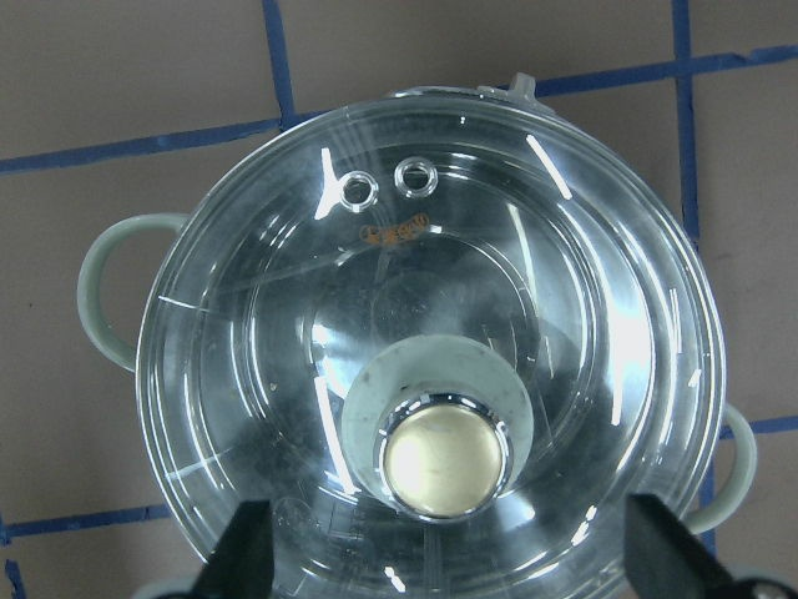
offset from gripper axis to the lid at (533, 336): 5.6 centimeters to the right; 2.6 centimeters up
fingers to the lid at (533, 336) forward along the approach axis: 14.6 centimeters
